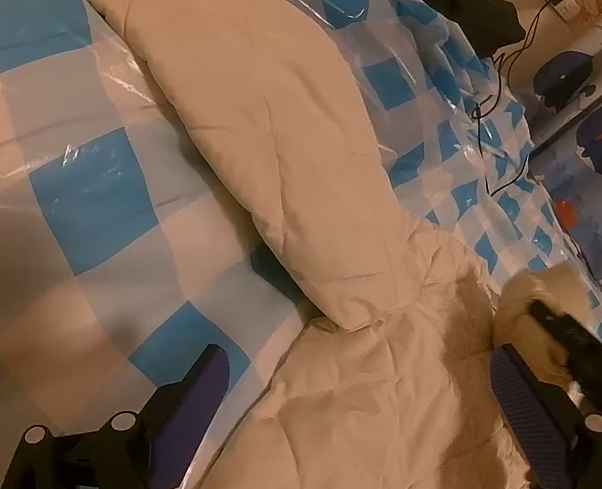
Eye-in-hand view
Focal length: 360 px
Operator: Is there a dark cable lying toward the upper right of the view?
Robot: Yes, a thin dark cable runs along the upper right.
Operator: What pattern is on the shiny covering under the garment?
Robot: It has a checked pattern of blue and pale squares.
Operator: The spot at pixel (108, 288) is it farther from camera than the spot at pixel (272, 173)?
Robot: No.
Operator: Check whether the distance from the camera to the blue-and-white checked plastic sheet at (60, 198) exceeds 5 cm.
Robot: Yes.
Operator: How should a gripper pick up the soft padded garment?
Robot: Pinch a fold of the fabric gently and lift slowly so it doesn't snag or drag the covering beneath it.
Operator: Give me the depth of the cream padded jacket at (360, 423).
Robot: 21.5 cm.
